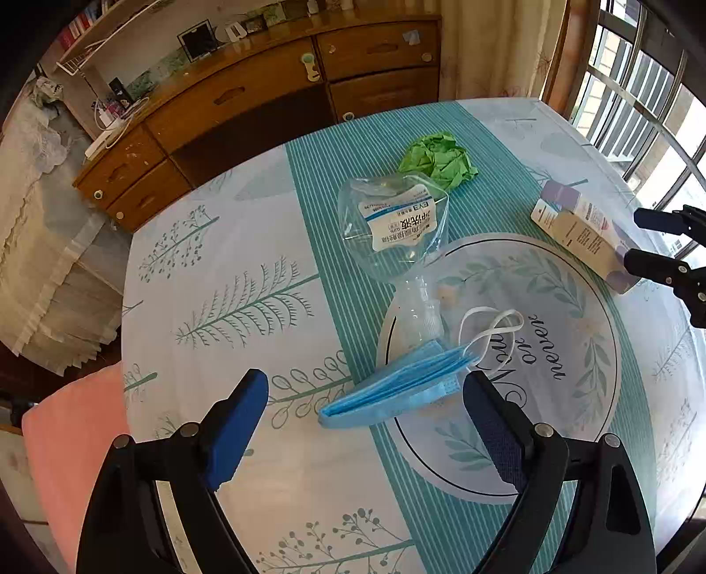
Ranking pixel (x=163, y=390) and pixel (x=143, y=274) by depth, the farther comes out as pixel (x=143, y=274).
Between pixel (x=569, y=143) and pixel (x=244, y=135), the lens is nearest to pixel (x=569, y=143).
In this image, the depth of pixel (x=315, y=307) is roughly 19.6 centimetres.
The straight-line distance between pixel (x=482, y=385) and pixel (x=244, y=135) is 81.8 centimetres.
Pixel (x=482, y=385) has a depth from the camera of 9.6 centimetres.
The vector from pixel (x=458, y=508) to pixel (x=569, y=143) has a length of 41.7 centimetres.
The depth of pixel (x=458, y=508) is 13.3 centimetres.
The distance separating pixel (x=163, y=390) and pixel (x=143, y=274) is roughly 14.8 centimetres.
